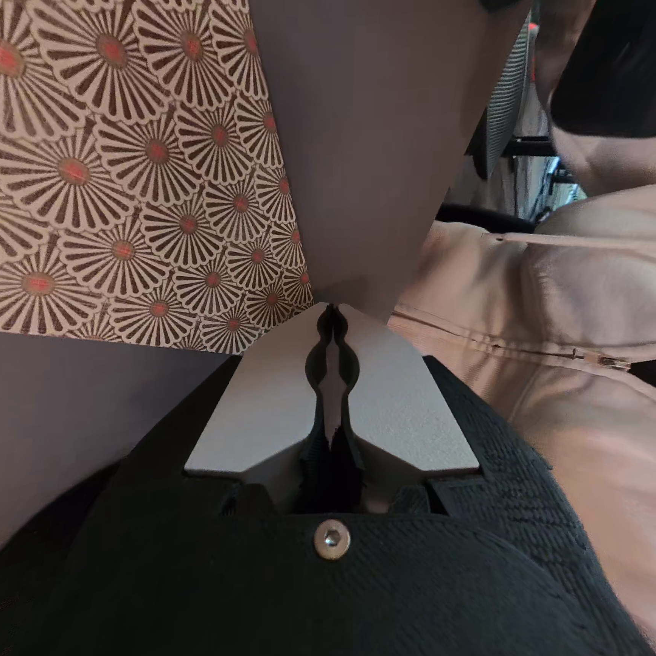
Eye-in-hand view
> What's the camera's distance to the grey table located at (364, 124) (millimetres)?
125 mm
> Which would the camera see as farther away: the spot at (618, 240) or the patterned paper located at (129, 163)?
the spot at (618, 240)
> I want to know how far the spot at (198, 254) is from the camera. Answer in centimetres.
9.3 cm
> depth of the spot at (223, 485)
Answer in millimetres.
61 mm
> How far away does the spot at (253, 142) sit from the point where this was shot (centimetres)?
9.3 cm
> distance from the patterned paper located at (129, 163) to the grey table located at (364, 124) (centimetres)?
9.2 cm
